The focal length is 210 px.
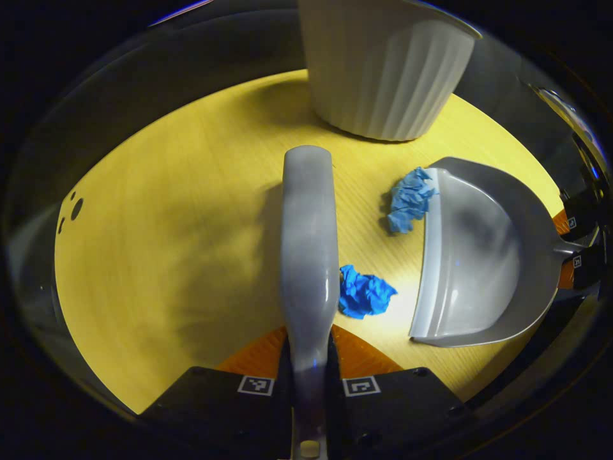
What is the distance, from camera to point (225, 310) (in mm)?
160

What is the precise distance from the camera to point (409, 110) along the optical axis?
16.8 centimetres

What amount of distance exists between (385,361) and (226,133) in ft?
1.065

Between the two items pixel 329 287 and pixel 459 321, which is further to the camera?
pixel 459 321

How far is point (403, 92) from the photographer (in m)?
0.146

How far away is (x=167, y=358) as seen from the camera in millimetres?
135

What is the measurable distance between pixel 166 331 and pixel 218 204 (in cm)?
16.4

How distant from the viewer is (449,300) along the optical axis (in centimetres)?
15.3

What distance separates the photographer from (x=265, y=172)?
8.37 inches

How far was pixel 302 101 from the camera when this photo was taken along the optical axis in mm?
267

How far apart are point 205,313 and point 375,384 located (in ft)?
0.521

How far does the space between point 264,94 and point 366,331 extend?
1.357 feet

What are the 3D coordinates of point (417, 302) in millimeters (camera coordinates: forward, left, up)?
(157, -102, -75)

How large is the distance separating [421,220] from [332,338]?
15.4 cm

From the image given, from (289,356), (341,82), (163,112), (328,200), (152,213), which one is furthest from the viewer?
(163,112)

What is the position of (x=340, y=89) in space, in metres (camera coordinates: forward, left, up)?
(0.173, -0.037, 0.176)

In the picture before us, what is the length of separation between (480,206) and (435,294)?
0.473ft

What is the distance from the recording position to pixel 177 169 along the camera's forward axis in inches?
8.73

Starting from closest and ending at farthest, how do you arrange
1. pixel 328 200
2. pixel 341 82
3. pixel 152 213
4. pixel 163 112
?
pixel 328 200
pixel 341 82
pixel 152 213
pixel 163 112

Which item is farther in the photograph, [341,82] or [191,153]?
[191,153]

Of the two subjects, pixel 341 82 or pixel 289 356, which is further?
pixel 341 82

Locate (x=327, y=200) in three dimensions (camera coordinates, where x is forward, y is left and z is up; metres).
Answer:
(0.128, -0.014, 0.021)

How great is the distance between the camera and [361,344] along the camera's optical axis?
106 millimetres
